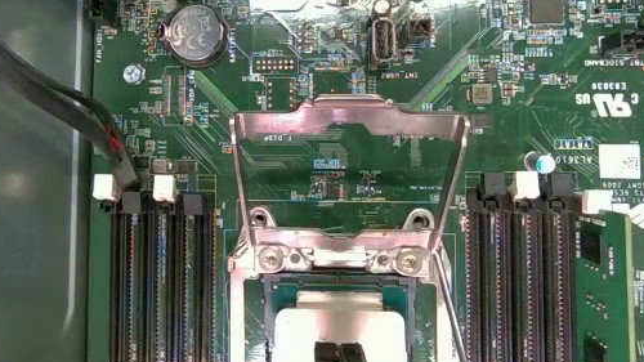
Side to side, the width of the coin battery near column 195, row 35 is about 0.022 metres.
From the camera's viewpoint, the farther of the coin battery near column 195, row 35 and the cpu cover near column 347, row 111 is the coin battery.
